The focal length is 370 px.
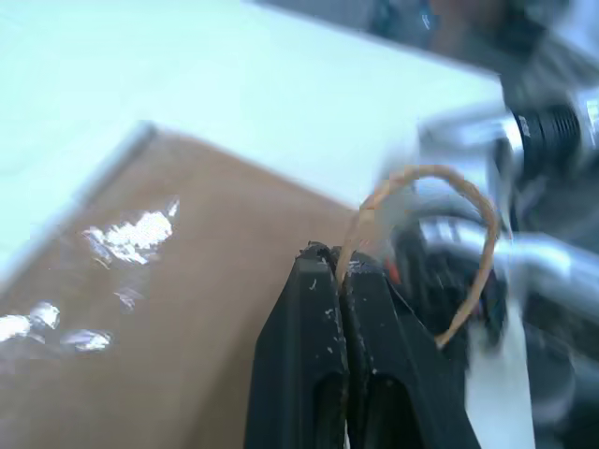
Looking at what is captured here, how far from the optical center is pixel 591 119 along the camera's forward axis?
0.813 ft

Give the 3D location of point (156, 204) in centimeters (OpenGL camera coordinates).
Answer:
(-9.8, 1.5, -25.4)

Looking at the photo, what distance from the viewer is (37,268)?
0.679 ft

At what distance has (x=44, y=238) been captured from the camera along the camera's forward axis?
22.1 cm

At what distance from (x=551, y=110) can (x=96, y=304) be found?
315mm

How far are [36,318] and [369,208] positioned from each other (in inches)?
7.46

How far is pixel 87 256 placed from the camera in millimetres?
218

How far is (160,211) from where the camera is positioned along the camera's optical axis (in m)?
0.250

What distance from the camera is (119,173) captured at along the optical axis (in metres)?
0.269

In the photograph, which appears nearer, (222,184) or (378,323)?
(378,323)

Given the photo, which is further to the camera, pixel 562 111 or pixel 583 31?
pixel 583 31

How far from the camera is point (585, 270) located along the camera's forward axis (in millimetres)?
156

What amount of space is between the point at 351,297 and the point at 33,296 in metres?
0.201

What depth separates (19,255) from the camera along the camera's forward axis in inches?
8.29

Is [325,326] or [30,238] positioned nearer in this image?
[325,326]

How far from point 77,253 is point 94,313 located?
45 millimetres

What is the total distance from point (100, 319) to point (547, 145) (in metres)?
0.299

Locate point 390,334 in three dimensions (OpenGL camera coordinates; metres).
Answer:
(0.015, -0.018, -0.061)

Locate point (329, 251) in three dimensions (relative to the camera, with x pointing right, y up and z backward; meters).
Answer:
(0.007, -0.006, -0.085)

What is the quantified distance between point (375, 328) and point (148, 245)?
19.9 cm

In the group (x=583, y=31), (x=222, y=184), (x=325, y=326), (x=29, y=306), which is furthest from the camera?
(x=583, y=31)

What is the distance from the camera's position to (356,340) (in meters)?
0.061

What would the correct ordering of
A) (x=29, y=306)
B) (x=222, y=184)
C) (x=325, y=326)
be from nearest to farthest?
(x=325, y=326) < (x=29, y=306) < (x=222, y=184)
